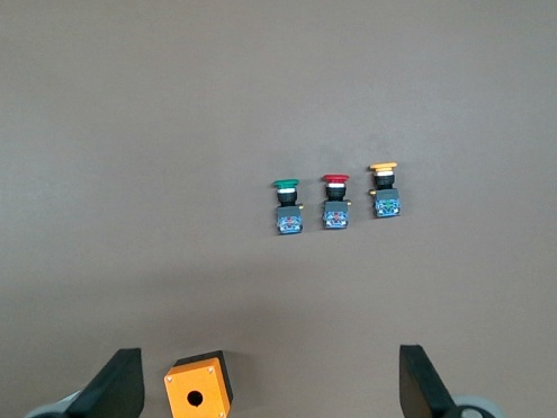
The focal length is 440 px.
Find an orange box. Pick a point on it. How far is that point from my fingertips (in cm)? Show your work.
Where the fingertips would meet: pixel (270, 354), depth ≈ 16.4 cm
Orange box: pixel (198, 382), depth ≈ 59.5 cm
Forward = object depth - fingertip depth = 59.5 - 16.4 = 43.1 cm
Right of the fingertips ≈ -12.8 cm
Down from the fingertips ≈ 19.7 cm
Total distance = √(forward² + right² + down²) = √(43.1² + (-12.8)² + 19.7²) = 49.1 cm
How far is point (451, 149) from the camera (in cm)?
64.7
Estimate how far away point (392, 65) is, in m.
0.647
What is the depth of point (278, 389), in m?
0.655
